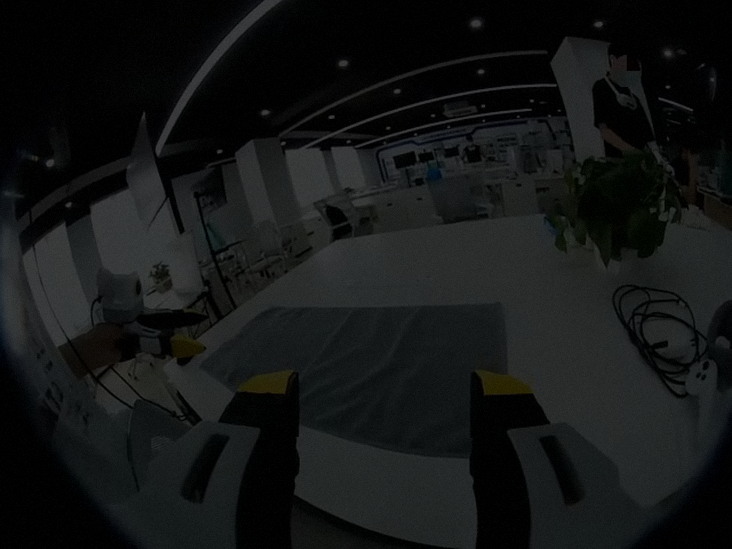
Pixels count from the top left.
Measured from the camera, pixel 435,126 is 5.36 meters away.
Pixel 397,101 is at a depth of 4.40 meters.
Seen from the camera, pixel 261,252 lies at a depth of 3.26 meters.
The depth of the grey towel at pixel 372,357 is 0.43 meters.
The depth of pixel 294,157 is 5.19 meters.
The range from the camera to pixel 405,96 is 4.19 meters.
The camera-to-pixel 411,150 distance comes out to 5.65 meters.
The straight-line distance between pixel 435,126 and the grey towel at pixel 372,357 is 6.39 meters.
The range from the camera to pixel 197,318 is 0.32 meters.
